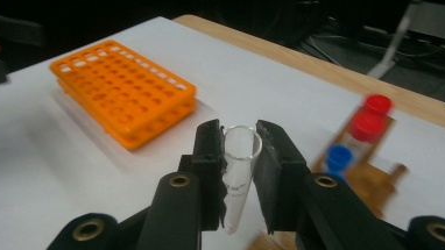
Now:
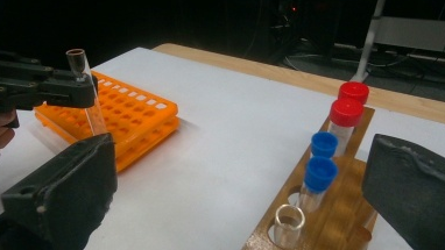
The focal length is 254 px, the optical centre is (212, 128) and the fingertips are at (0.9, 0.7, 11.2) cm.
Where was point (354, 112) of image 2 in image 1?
[375, 129]
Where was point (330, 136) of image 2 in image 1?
[345, 151]
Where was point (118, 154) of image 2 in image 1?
[135, 132]
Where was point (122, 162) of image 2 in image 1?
[138, 140]
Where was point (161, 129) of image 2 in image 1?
[178, 110]
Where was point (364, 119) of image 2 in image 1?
[382, 130]
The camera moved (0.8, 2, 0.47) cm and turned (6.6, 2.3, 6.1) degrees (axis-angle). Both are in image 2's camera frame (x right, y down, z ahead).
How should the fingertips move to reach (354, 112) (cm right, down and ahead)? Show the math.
In image 1: (375, 129)
Lens distortion: small
Corrected for the turn = (375, 129) rotated by (-6.6, -2.3, -6.1) degrees = (362, 141)
Parallax in y = 141 - 112 = 29 px
Pixels from centre = 141 - 128 = 13 px
Depth = (focal length · move down - pixels from centre · move ahead) / parallax = (254 · 2 - 13 · 0.47) / 29 = (508 - 6.11) / 29 = 501.89 / 29 = 17.3 cm
Right of the camera = (x - centre x) · depth / focal length = (354 - 212) · 17.3 / 254 = 9.7 cm
Down from the camera = (y - centre y) · depth / focal length = (112 - 128) · 17.3 / 254 = -1.1 cm
Offset = (right, down, depth) - fingertips = (9.7, -1.1, 17.3) - (0.9, 0.7, 11.2) = (8.8, -1.8, 6.1) cm
Between the fingers? no
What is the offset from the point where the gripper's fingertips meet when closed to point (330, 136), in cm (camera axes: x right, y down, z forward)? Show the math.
In image 1: (345, 151)
Lens distortion: small
Corrected for the turn = (345, 151) rotated by (-6.6, -2.3, -6.1) degrees = (337, 166)
Parallax in y = 166 - 136 = 30 px
Pixels from centre = 166 - 128 = 38 px
Depth = (focal length · move down - pixels from centre · move ahead) / parallax = (254 · 2 - 38 · 0.47) / 30 = (508 - 17.86) / 30 = 490.14 / 30 = 16.3 cm
Right of the camera = (x - centre x) · depth / focal length = (330 - 212) · 16.3 / 254 = 7.6 cm
Down from the camera = (y - centre y) · depth / focal length = (136 - 128) · 16.3 / 254 = 0.5 cm
Offset = (right, down, depth) - fingertips = (7.6, 0.5, 16.3) - (0.9, 0.7, 11.2) = (6.7, -0.2, 5.1) cm
Between the fingers? no
